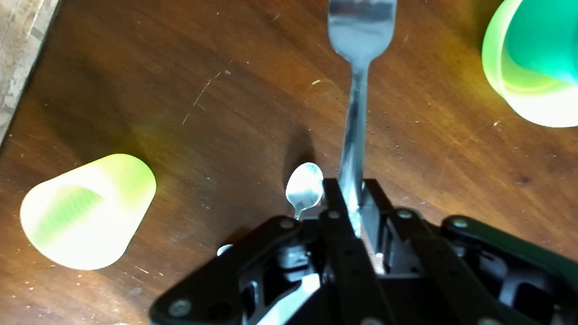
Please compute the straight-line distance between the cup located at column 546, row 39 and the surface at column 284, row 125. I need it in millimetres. About 200 millimetres.
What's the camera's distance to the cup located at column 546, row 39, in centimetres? 22.2 centimetres, roughly.
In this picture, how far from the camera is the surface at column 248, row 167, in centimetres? The camera is 31.7 centimetres from the surface at column 248, row 167.
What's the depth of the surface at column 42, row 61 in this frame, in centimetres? Looks like 28.1 centimetres.
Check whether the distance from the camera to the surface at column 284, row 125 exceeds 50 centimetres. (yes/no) no
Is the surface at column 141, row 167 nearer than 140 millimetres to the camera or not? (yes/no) no
